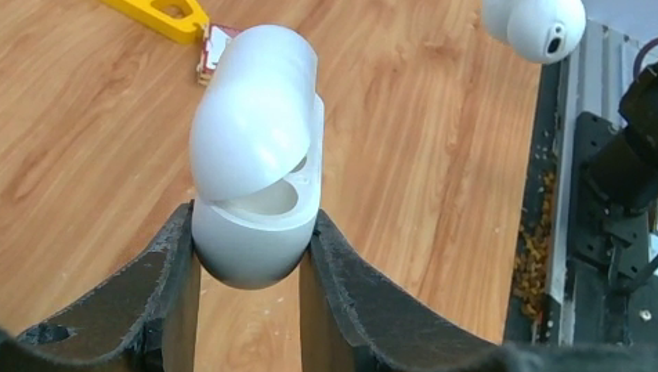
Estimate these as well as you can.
Distance from camera: which is greater, point x=253, y=91 or point x=337, y=90?
Options: point x=337, y=90 | point x=253, y=91
point x=337, y=90

Please tell me the depth of point x=538, y=83 as seen from the camera.
Options: 0.687 m | 1.077 m
0.687 m

Which is farther out, point x=521, y=219 or point x=179, y=151?
Options: point x=521, y=219 | point x=179, y=151
point x=521, y=219

Work out how far point x=631, y=226 is from the camera's viewpoint.
Options: 0.573 m | 0.973 m | 0.338 m
0.573 m

How far back from the lens is point x=176, y=309?
Options: 0.092 m | 0.045 m
0.092 m

